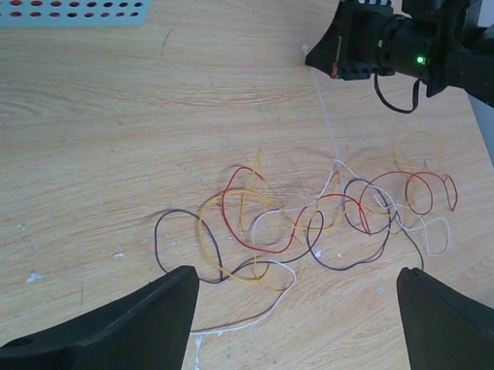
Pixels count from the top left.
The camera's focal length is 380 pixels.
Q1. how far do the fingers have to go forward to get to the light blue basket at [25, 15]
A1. The light blue basket at [25, 15]: 10.8 in.

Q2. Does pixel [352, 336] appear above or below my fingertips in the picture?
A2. Pixel [352, 336] appears below the fingertips in the picture.

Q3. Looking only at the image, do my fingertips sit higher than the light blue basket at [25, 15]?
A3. No.

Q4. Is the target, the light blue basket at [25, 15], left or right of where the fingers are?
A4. Easy: left.

